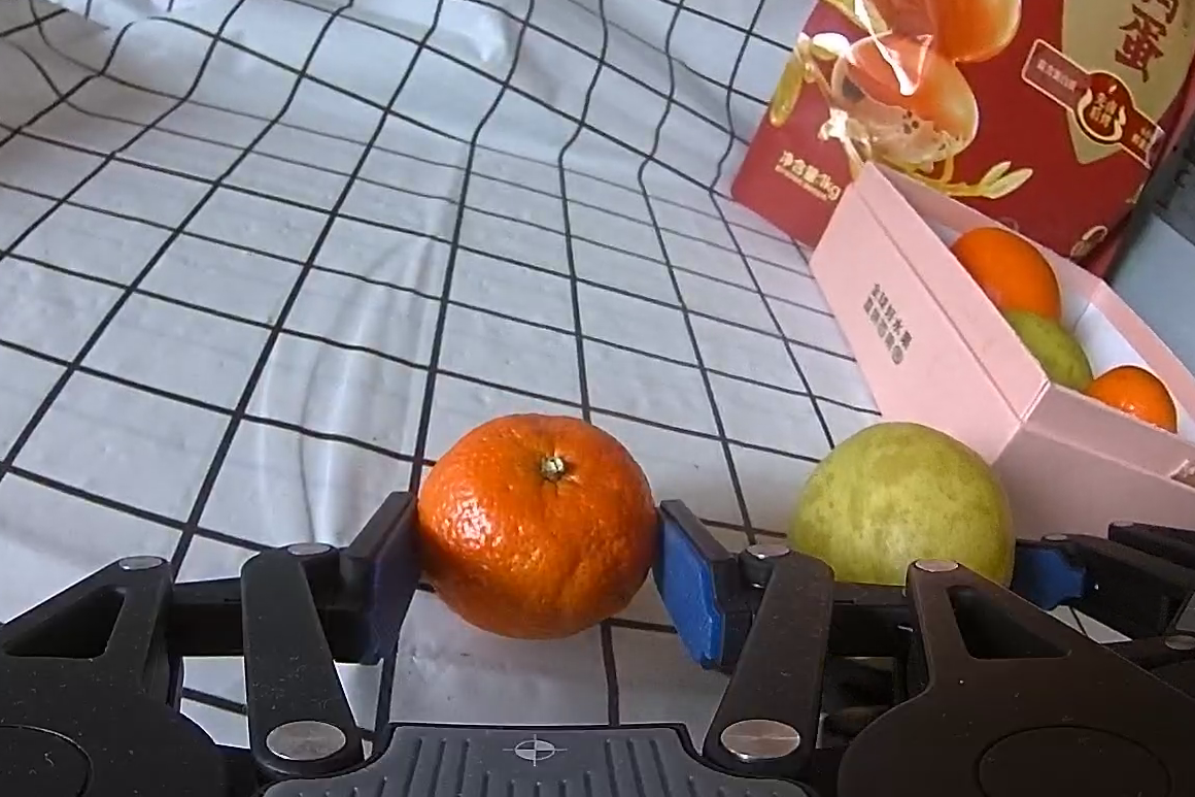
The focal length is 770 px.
Input: If the column index for the mandarin seen at [532, 512] were accidentally copied from the green round fruit seen at [898, 494], would it be too small or too large, with columns numbered left to right?
Output: too large
Input: Tap the mandarin seen at [532, 512] on its right side, camera view. Does the mandarin seen at [532, 512] end up closer or farther, relative to the green round fruit seen at [898, 494]?
Output: farther
Input: If the pink box seen at [1076, 466] were slid sideways to the farther side edge of the photo, which edge would it reach, right or left?
Output: left
